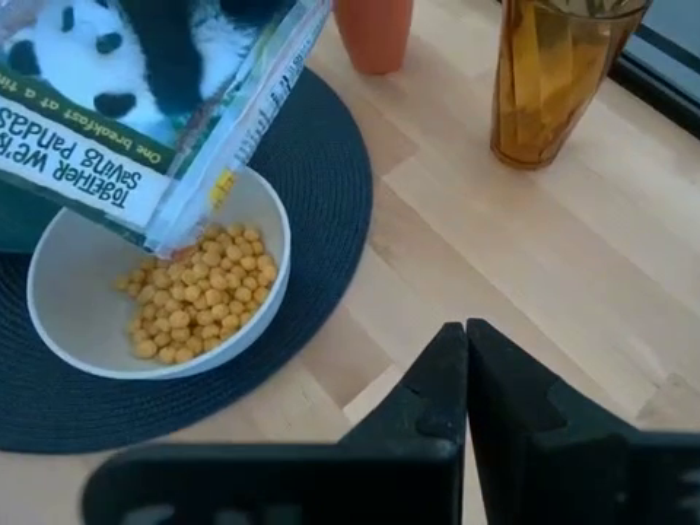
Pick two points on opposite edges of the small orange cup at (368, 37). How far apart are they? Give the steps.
Actual size ≈ 5.8 cm
Edges: (341, 37), (407, 37)
Size in the image = 407 − 341 = 66 px
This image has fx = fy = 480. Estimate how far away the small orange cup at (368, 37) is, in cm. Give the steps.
Depth = focal length × actual size ÷ size in the image = 480 × 5.8 ÷ 66 = 42.2 cm
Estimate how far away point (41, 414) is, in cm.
31.0
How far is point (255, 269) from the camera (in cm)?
33.4
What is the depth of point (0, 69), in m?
0.225
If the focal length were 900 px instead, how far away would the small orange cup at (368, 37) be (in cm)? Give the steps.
Depth = focal length × actual size ÷ size in the image = 900 × 5.8 ÷ 66 = 79.1 cm
